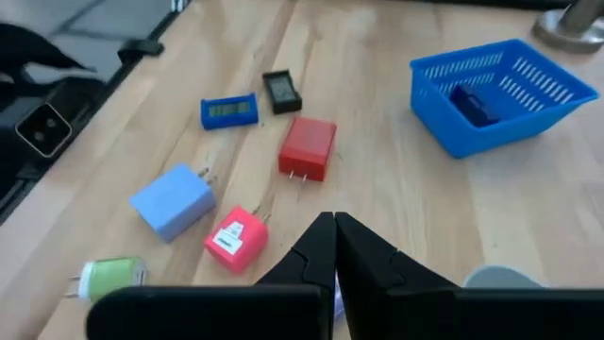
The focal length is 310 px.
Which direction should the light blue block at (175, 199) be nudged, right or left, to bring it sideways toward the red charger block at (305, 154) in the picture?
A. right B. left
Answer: A. right
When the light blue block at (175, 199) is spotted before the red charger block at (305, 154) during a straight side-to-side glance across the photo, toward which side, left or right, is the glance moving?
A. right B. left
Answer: A. right
